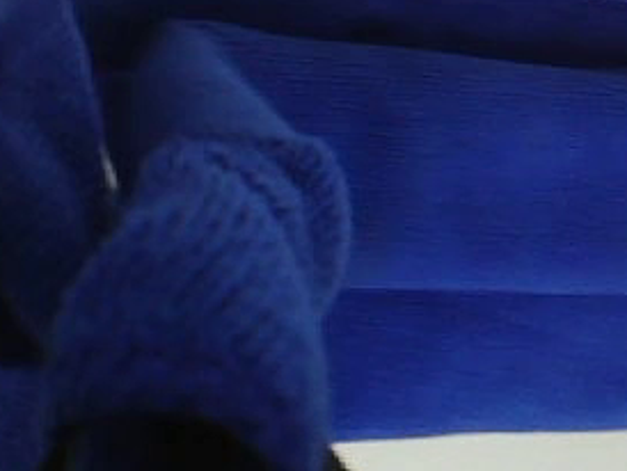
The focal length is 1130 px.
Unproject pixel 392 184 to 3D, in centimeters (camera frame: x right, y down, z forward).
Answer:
(1.5, -1.0, 22.2)

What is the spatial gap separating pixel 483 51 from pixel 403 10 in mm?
23

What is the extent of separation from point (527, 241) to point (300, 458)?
14.8 centimetres

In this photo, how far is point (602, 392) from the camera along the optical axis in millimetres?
290

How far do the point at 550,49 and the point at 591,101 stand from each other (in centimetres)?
3.1

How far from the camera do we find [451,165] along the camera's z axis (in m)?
0.227

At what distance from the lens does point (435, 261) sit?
0.758ft

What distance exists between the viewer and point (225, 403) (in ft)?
0.309

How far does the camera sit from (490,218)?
233mm

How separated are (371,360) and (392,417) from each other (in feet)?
0.059

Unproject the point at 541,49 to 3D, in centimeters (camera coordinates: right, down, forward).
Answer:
(5.3, -4.4, 26.9)

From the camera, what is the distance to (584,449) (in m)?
0.324

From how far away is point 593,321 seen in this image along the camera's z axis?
10.98 inches

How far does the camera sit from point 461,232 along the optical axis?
0.230 meters

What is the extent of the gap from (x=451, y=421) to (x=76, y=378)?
18.9 centimetres

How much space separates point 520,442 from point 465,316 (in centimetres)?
6.6

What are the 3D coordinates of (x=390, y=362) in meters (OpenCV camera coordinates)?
(0.017, 0.028, 0.257)

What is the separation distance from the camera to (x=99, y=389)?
91mm
